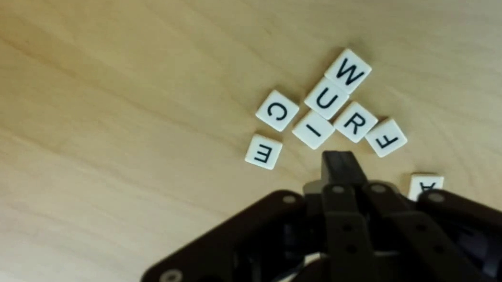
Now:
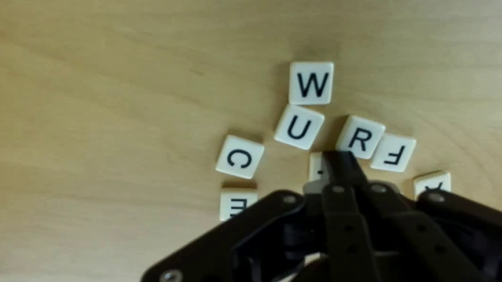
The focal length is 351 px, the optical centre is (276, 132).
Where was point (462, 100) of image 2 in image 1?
[469, 116]
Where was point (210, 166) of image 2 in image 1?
[251, 111]
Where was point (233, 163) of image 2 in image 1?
[271, 114]
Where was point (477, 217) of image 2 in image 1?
on the gripper
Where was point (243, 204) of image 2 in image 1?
[267, 151]
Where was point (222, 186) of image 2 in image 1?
[256, 131]
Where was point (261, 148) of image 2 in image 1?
[296, 108]
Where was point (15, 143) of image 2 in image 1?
[110, 47]
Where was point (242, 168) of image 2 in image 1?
[276, 120]
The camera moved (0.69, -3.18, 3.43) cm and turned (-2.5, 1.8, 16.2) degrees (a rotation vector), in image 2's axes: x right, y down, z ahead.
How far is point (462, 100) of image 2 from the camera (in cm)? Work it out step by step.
In image 1: (469, 116)
Lens distortion: small
Without the rotation = (469, 116) rotated by (2.5, -1.8, -16.2) degrees = (442, 50)
Shift in y = 50 − 100 = -50 px
Pixels from centre = 50 − 132 = -82 px
Depth = (focal length × move down − pixels from centre × move ahead) / shift = (351 × (-3.18) − (-82) × 3.43) / (-50) = (-1116.18 − (-281.26)) / (-50) = -834.92 / (-50) = 16.7 cm
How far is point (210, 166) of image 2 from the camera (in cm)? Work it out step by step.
In image 1: (251, 111)
Lens distortion: small
Without the rotation = (251, 111) rotated by (2.5, -1.8, -16.2) degrees = (233, 105)
Shift in y = 105 − 166 = -61 px
Pixels from centre = 105 − 132 = -27 px
Depth = (focal length × move down − pixels from centre × move ahead) / shift = (351 × (-3.18) − (-27) × 3.43) / (-61) = (-1116.18 − (-92.61)) / (-61) = -1023.57 / (-61) = 16.8 cm
